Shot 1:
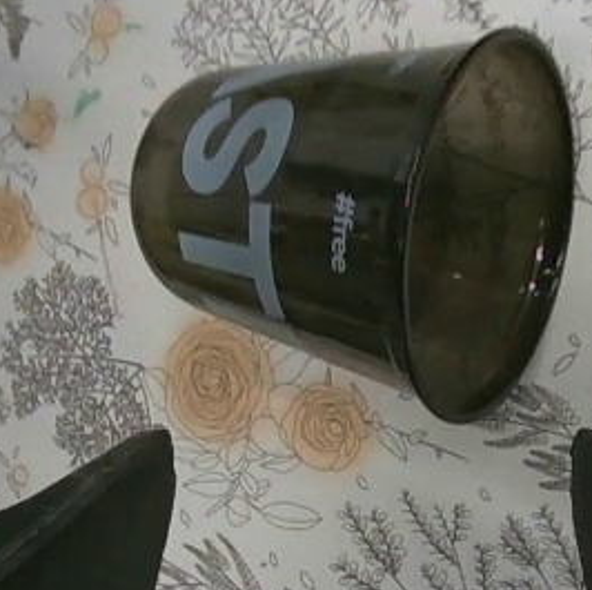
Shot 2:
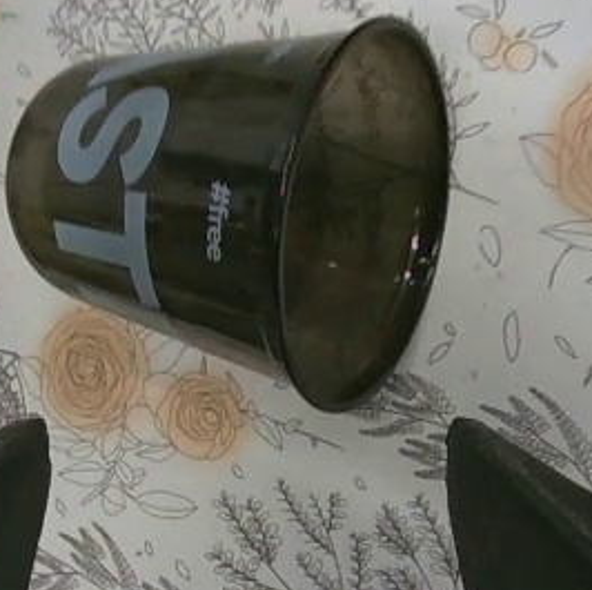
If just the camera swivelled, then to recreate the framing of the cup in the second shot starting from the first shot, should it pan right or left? Right
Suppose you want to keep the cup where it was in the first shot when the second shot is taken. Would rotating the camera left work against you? No
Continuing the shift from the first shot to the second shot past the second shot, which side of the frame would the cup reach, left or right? Left
